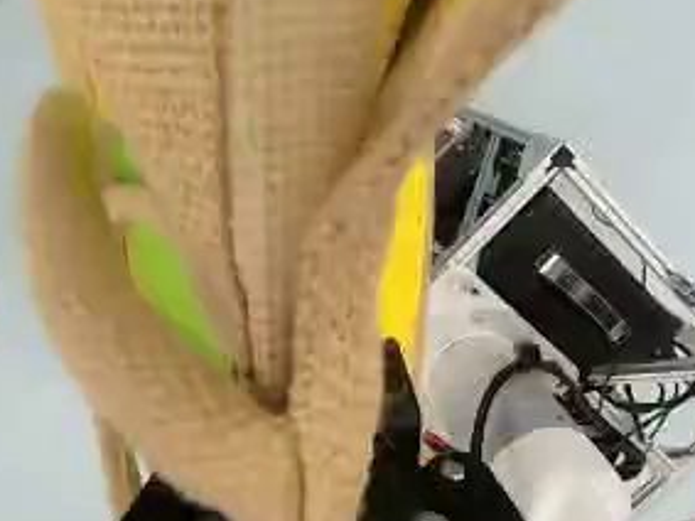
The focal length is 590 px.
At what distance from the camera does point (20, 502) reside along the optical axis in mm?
1371

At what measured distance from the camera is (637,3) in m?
1.174

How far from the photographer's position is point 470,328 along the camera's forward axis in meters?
0.729

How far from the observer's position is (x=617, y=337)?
0.770 meters

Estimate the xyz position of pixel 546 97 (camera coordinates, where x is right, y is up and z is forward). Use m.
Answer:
(0.407, 0.339, 1.213)

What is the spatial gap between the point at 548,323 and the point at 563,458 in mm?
237

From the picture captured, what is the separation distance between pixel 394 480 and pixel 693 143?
56.24 inches

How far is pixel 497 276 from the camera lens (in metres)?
0.715

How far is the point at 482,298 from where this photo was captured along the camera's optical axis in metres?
0.726

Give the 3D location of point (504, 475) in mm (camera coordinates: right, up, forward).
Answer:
(139, -192, 548)

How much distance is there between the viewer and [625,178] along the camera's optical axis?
131.0 cm

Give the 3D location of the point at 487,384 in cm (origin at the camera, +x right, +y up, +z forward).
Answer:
(14.8, -13.3, 65.3)

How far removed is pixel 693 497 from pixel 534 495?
1561 millimetres

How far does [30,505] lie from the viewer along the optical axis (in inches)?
54.26

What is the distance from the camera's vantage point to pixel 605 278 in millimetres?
741
